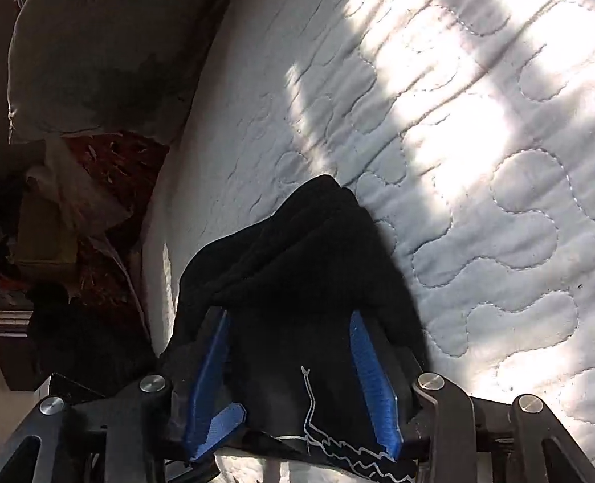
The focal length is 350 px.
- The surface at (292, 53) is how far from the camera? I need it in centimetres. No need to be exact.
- 17 centimetres
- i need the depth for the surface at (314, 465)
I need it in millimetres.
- 174 millimetres
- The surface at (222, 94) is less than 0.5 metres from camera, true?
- yep
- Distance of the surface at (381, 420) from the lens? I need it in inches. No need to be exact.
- 3 inches
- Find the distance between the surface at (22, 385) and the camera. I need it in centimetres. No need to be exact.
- 281 centimetres
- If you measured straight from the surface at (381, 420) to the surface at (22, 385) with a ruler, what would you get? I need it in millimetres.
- 4443 millimetres
